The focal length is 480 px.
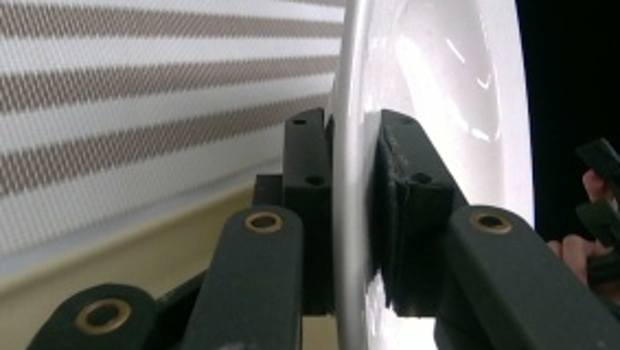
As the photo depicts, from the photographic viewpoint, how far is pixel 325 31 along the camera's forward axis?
293 millimetres

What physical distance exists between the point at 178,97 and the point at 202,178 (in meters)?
0.03

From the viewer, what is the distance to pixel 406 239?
8.2 cm

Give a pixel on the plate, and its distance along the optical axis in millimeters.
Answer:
(432,47), 197 millimeters

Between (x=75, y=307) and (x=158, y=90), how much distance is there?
12.9 cm

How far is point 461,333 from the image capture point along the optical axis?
76mm

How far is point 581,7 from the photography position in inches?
41.04

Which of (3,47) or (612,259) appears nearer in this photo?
(3,47)

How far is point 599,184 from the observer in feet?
1.39

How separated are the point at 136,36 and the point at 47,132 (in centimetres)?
5.4

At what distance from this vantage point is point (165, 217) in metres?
0.16

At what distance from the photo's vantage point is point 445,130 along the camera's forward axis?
196 millimetres

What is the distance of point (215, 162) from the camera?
0.19 metres

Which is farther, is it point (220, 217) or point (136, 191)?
point (220, 217)

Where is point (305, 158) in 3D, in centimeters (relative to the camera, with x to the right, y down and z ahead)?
(-0.1, -0.3, 9.3)

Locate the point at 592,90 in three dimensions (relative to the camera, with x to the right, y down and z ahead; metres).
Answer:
(0.640, -0.192, 1.075)

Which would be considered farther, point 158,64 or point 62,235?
point 158,64

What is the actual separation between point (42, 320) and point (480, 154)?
0.17 m
